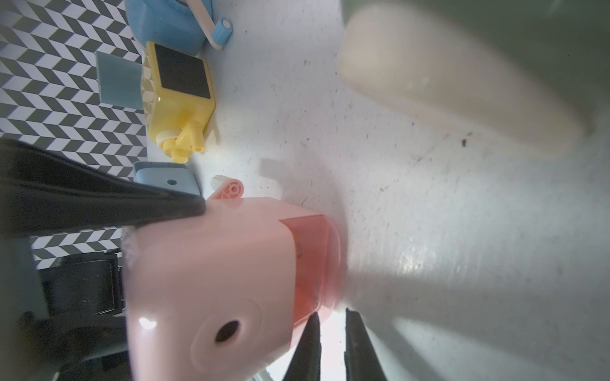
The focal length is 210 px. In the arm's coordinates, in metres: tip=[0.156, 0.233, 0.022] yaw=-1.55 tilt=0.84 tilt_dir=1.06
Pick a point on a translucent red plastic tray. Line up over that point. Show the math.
Translucent red plastic tray: pixel (309, 261)
Going straight down, the gripper lands at: (348, 304)
Offset right in the image ≈ -0.010 m
Offset up in the image ≈ 0.022 m
Image right, in the arm's axes = (cos(yaw), sin(yaw)) = (cos(-1.55), sin(-1.55)) = (0.021, -1.000)
Image up, in the arm's axes = (-sin(yaw), cos(yaw)) = (1.000, 0.021)
Move = offset right · image right + offset up · image up = -0.010 · (0.021, -1.000) + 0.022 · (1.000, 0.021) = (0.022, 0.010) m
New position = tip + move = (0.156, 0.233) + (0.022, 0.010) = (0.178, 0.243) m
Length of the move = √(0.022² + 0.010²) = 0.024 m
Lined up to begin with (within 0.02 m)? 0.024 ≥ 0.02, so no
